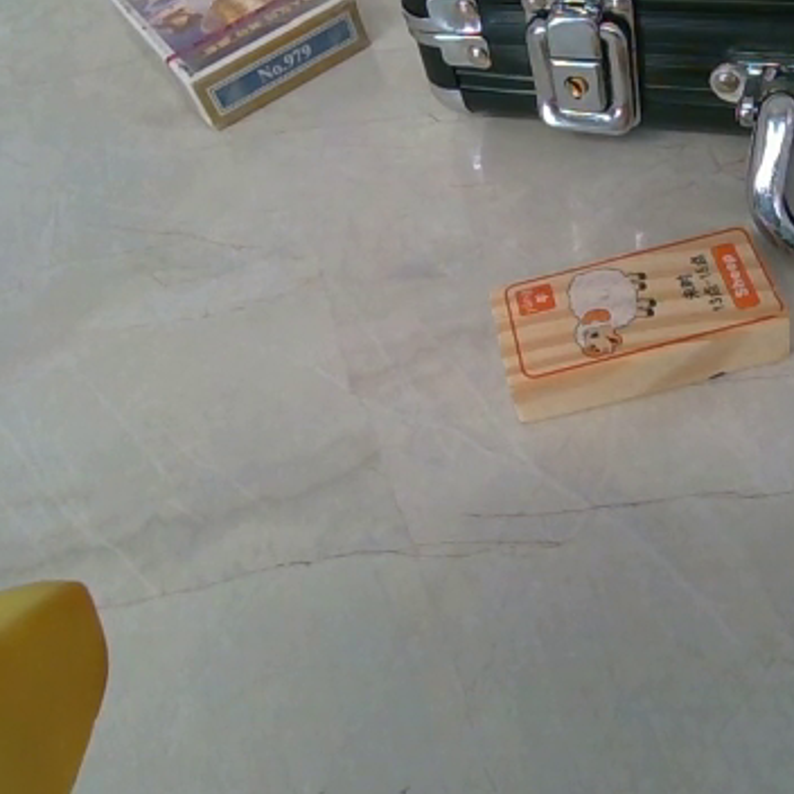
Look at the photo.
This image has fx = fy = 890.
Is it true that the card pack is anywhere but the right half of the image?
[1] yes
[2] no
1
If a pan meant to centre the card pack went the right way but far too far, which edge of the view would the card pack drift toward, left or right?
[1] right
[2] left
1
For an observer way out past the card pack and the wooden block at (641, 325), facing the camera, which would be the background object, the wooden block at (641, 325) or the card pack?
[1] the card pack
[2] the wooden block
2
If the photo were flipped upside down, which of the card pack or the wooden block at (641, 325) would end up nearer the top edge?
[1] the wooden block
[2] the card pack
1
